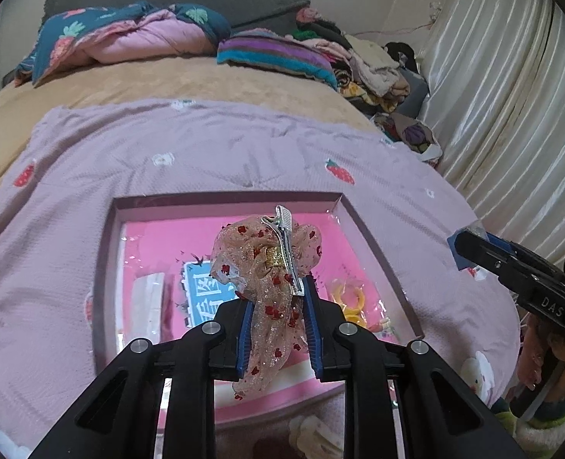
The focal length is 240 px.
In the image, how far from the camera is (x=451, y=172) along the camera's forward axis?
4.235 feet

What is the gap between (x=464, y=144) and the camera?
3.837ft

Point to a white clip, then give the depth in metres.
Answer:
(284, 242), 0.115 metres

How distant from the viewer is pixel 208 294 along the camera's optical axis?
216mm

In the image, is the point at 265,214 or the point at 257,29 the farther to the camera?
the point at 257,29

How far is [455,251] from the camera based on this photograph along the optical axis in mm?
147

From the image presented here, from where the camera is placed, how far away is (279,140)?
1.465 ft

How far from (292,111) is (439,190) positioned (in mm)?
470

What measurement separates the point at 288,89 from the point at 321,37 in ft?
3.262

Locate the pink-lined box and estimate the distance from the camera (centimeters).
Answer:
[104, 274], 16.9 centimeters

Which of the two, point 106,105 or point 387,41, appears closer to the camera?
point 106,105

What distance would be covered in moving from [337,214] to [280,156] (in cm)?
15.0

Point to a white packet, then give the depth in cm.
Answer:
(146, 309), 16.9 cm

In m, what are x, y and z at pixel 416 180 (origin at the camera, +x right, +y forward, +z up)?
(0.352, 0.542, 0.127)

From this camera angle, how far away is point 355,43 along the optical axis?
1.384m

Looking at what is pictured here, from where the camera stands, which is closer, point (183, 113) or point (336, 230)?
point (336, 230)

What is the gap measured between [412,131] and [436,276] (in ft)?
4.665

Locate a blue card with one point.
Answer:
(202,290)

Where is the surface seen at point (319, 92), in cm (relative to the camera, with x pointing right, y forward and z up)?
(15.9, 86.7, 57.3)

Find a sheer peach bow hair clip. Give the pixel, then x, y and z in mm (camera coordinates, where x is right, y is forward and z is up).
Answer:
[267, 274], at (-6, 102, -20)

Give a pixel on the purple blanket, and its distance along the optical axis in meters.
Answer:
(240,151), 0.381 meters

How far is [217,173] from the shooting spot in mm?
326

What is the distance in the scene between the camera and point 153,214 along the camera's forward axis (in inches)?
9.60
